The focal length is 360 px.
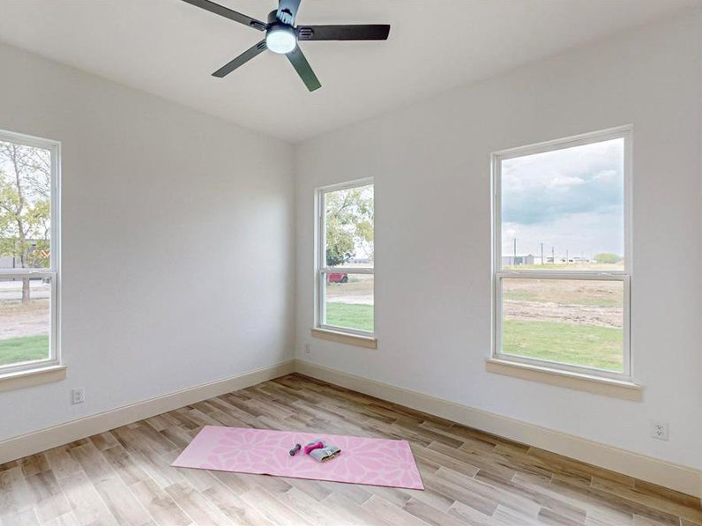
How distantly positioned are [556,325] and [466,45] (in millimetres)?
2108

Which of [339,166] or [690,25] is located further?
[339,166]

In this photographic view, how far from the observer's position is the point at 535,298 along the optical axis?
276 centimetres

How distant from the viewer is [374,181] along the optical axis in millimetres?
3716

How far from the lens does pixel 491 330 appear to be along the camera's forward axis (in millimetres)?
2906

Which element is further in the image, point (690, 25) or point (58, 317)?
point (58, 317)

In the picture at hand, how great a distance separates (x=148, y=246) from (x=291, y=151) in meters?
2.07

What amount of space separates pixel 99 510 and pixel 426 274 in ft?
9.05

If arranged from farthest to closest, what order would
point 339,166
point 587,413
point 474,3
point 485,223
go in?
point 339,166 > point 485,223 > point 587,413 > point 474,3

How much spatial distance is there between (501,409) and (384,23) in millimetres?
2911

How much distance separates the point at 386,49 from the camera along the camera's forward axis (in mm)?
2536

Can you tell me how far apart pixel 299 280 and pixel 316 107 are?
79.6 inches

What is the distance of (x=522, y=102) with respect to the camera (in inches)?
108

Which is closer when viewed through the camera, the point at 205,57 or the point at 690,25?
the point at 690,25

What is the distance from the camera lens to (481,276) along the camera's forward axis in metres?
2.94

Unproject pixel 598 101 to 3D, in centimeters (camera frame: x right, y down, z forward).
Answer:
(167, -109, 241)

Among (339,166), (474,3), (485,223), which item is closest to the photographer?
(474,3)

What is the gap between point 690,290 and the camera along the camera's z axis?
212 cm

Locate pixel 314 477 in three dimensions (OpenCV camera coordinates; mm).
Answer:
(-233, 1380, 2330)

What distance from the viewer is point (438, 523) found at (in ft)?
6.25

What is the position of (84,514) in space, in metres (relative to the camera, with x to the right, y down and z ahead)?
(-1.46, 1.38, 2.00)

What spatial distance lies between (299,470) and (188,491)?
67 cm

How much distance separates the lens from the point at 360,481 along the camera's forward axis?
2.28 m
